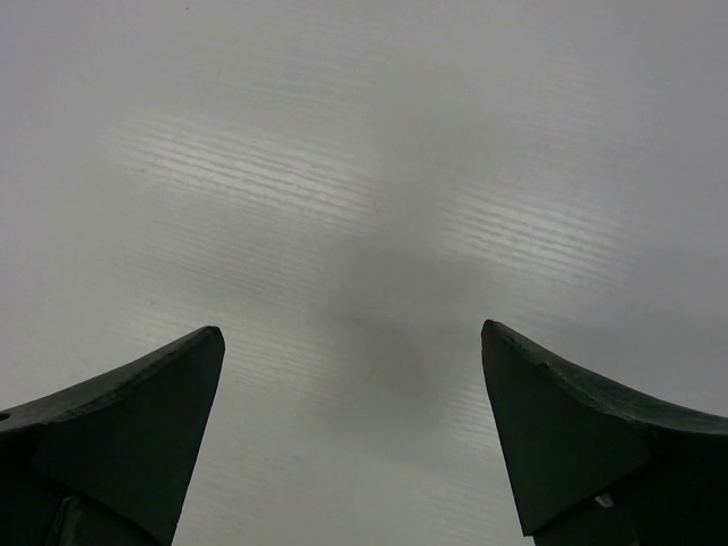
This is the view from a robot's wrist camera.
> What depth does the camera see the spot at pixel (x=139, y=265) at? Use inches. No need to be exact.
9 in
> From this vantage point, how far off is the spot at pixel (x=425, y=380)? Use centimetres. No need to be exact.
23 cm
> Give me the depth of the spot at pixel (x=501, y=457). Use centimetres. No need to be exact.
23 cm
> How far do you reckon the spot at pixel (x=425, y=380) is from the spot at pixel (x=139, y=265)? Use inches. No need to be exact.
6 in
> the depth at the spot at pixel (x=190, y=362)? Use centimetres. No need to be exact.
12 cm
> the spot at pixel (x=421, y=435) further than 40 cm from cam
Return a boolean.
false
